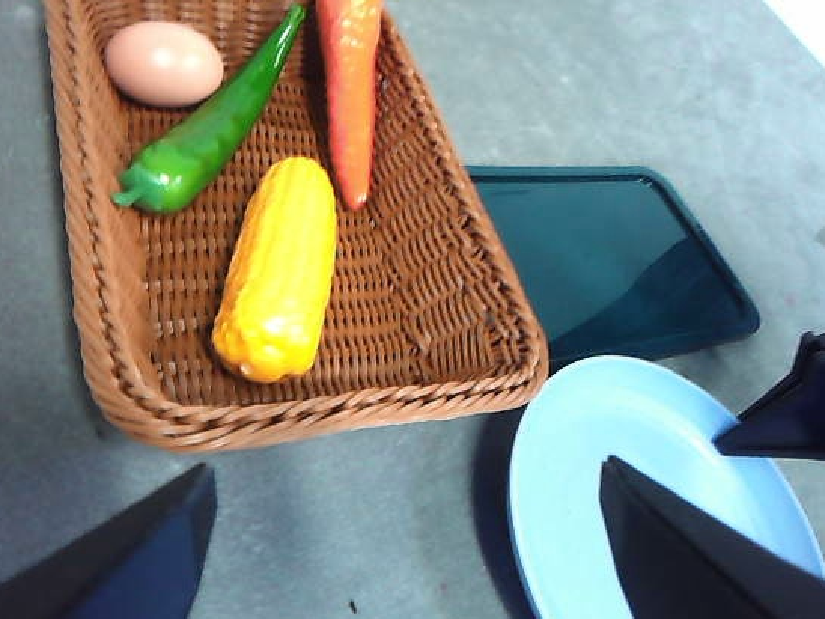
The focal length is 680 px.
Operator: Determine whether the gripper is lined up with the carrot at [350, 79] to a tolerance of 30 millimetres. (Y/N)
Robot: N.
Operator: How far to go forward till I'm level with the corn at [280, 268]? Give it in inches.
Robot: ~7 inches.
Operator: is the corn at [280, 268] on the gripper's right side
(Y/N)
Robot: N.
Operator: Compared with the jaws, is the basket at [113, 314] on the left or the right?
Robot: Left.
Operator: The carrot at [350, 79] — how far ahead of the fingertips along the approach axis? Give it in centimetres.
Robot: ~32 centimetres.
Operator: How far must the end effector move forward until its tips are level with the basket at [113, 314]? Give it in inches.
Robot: ~5 inches.
